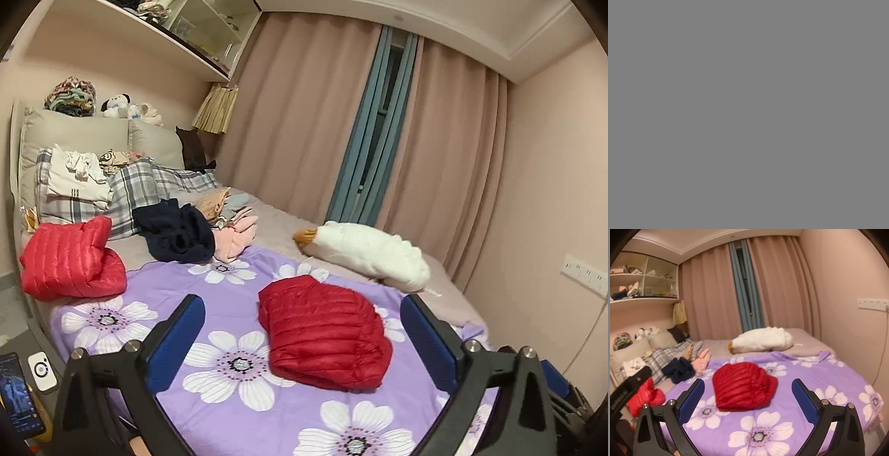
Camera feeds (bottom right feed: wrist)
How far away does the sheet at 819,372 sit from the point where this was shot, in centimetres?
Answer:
51.8 centimeters.
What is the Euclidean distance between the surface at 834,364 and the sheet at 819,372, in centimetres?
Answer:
14.7 centimeters.
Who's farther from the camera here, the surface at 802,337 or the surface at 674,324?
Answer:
The surface at 674,324.
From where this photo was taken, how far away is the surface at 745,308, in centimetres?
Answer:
147.1 centimeters.
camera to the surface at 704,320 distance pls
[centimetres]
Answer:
160.3 centimeters.
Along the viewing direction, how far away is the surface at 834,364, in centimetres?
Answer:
52.7 centimeters.
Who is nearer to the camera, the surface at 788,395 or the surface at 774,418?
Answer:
The surface at 774,418.
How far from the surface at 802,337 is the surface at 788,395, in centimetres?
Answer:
77.6 centimeters.
